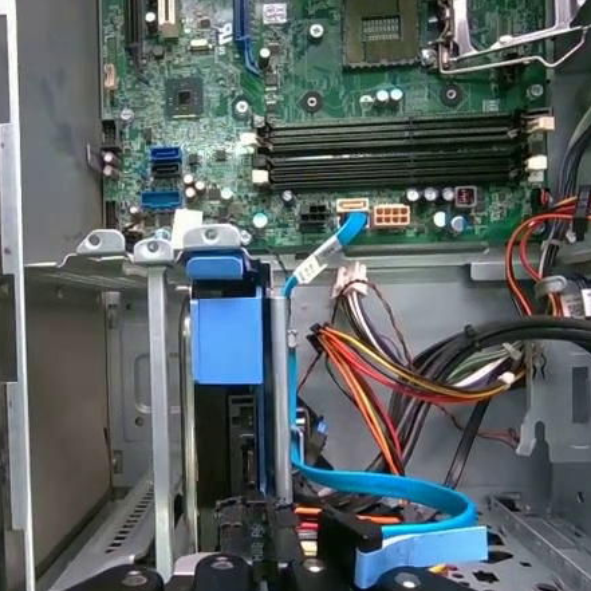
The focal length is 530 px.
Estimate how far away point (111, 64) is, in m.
0.305
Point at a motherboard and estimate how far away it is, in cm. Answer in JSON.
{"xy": [272, 118], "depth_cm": 29.7}
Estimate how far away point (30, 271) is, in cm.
17.4
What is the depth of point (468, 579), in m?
0.223
